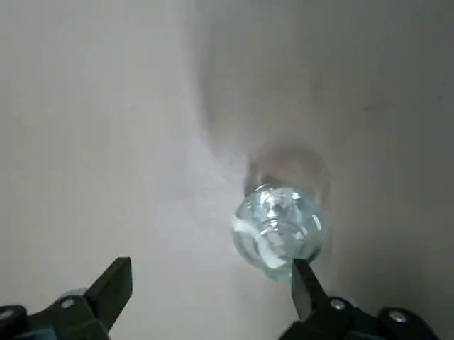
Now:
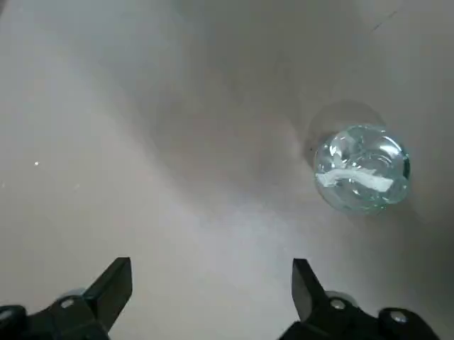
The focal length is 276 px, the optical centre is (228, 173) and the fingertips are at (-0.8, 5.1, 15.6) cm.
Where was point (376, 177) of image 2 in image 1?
[271, 252]
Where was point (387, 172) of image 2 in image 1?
[292, 249]
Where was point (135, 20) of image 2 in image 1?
out of view
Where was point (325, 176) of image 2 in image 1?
[237, 222]
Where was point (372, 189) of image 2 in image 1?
[264, 260]
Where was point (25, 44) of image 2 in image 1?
out of view
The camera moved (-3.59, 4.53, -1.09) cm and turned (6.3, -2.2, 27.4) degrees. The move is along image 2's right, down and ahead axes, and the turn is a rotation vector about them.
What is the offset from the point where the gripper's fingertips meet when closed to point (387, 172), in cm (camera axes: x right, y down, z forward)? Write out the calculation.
In image 1: (292, 249)
Lens distortion: small
Corrected for the turn = (292, 249) rotated by (-6.3, 2.2, -27.4) degrees = (341, 240)
Shift in y = 240 - 172 = 68 px
Pixels from centre = 240 - 173 = 67 px
Depth = (focal length * move down - pixels from centre * move ahead) / shift = (276 * 4.53 - 67 * (-1.09)) / 68 = (1250.28 - (-73.03)) / 68 = 1323.31 / 68 = 19.5 cm
Right of the camera = (x - centre x) * depth / focal length = (387 - 228) * 19.5 / 276 = 11.2 cm
Down from the camera = (y - centre y) * depth / focal length = (172 - 173) * 19.5 / 276 = -0.1 cm
Offset = (right, down, depth) - fingertips = (11.2, -0.1, 19.5) - (-0.8, 5.1, 15.6) = (12.0, -5.2, 3.9) cm
Between the fingers? no
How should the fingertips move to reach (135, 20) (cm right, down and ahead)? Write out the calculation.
In image 1: out of view, so can't triangulate
Depth ~ 24.6 cm
Right of the camera ~ -8.3 cm
Down from the camera ~ -13.9 cm
Offset = (right, down, depth) - fingertips = (-8.3, -13.9, 24.6) - (-0.8, 5.1, 15.6) = (-7.5, -19.0, 9.0) cm
Between the fingers? no
